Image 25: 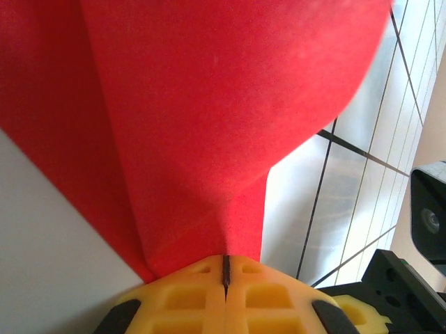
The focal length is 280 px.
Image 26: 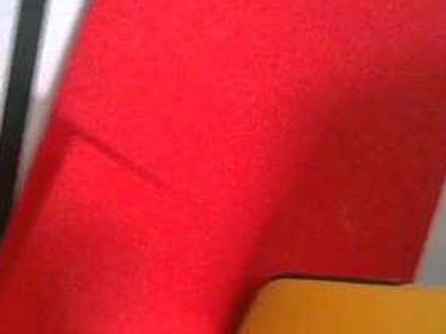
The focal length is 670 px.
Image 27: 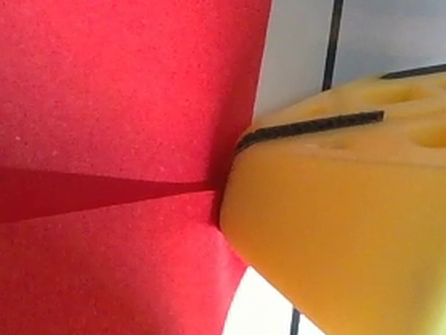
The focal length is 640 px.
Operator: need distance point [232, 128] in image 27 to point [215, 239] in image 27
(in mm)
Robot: 18
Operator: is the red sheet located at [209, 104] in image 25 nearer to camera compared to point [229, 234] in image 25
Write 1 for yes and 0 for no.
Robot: 1
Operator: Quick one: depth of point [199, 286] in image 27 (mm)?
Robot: 101
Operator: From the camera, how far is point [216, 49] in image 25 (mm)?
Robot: 68
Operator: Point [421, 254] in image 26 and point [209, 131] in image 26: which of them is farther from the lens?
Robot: point [421, 254] in image 26
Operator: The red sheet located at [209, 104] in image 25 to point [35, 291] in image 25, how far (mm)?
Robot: 55
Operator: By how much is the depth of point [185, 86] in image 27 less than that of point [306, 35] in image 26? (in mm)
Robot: 28
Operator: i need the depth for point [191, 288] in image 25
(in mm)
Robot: 72
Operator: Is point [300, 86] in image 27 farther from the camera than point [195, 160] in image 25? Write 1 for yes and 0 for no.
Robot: 1
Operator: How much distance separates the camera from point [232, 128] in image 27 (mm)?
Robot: 102
